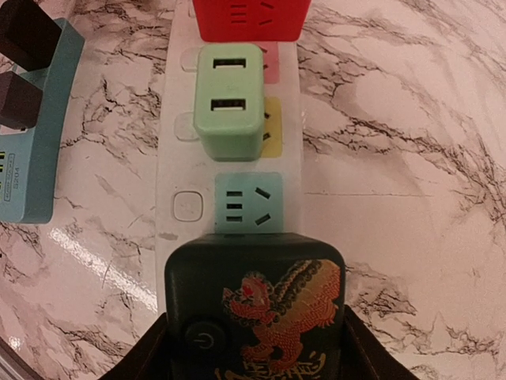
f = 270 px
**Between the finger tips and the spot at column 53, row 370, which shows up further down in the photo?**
The spot at column 53, row 370.

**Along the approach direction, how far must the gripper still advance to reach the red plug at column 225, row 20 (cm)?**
7.8

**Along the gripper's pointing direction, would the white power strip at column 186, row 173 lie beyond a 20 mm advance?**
Yes.

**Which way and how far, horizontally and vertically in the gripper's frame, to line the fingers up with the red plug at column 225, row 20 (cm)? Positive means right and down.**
-1.1, -11.0

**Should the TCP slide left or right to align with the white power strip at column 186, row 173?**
left

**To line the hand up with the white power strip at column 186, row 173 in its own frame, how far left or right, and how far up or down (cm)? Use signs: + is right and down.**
-3.0, -3.6

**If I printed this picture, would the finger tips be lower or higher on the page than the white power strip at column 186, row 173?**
Lower.

